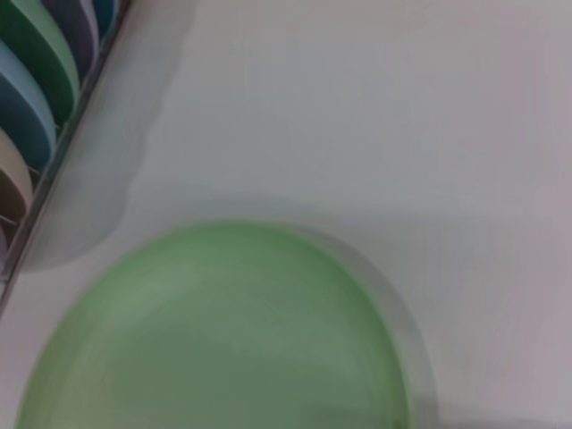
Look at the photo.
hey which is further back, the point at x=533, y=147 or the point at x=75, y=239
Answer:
the point at x=75, y=239
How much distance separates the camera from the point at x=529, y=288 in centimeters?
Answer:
27.7 cm
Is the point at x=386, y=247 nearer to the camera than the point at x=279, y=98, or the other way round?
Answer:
the point at x=386, y=247
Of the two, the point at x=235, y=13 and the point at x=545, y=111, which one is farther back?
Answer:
the point at x=235, y=13
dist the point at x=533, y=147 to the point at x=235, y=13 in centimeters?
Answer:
22.4 cm
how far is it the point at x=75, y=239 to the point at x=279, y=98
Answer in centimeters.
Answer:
16.2 cm
